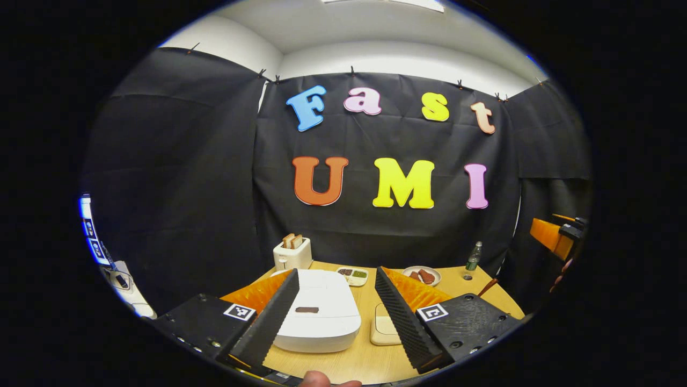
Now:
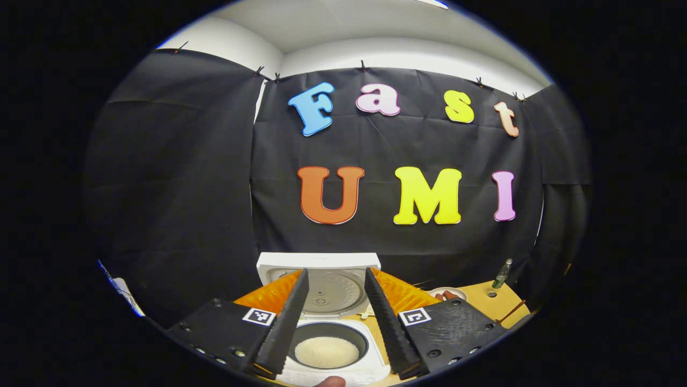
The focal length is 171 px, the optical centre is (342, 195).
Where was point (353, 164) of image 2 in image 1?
[339, 155]
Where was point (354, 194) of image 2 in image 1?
[339, 180]
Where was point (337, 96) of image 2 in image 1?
[328, 97]
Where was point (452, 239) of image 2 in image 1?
[427, 223]
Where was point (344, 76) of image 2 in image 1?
[335, 80]
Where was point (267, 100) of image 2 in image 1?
[268, 99]
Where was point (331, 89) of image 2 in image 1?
[324, 91]
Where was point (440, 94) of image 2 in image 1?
[419, 96]
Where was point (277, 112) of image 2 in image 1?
[276, 110]
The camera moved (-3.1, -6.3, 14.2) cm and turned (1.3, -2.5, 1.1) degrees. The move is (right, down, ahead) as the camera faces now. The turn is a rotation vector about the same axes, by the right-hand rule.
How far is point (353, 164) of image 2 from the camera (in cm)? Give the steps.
In image 1: (339, 155)
Lens distortion: small
With the camera's turn undone = (339, 155) rotated by (-1.3, 2.5, -1.1) degrees = (346, 159)
Parallax in x = 346 − 353 = -7 px, too small to triangulate
Estimated depth ≈ 75.2 cm
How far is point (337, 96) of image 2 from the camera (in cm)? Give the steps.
In image 1: (328, 97)
Lens distortion: too large to triangulate
Estimated depth ≈ 74.2 cm
